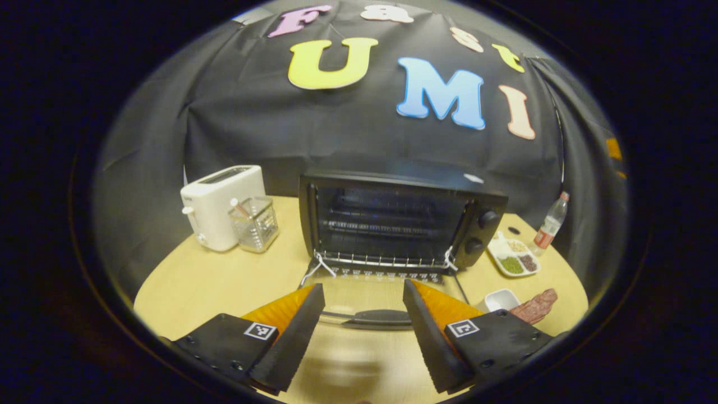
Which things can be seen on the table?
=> A white toaster, a clear container, a black toaster oven, a divided dish, a bottle, a small white dish and a reddish-brown piece that looks like meat are in view.
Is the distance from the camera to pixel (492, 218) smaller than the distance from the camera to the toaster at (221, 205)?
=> yes
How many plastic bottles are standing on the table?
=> There is one plastic bottle on the table.
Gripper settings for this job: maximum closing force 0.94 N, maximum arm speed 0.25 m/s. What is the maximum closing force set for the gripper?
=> 0.94 N
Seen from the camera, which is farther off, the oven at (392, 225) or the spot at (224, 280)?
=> the oven
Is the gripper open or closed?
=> It is open
